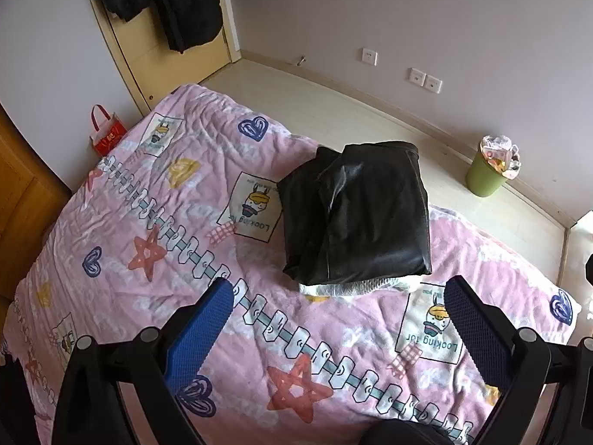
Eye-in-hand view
the folded black jacket breadth = 339 millimeters
distance camera to the green waste bin = 1171 millimeters
larger camera distance the bed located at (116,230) or the folded black jacket = the bed
3D dist the bed to the green waste bin located at (488,176) = 1597 millimeters
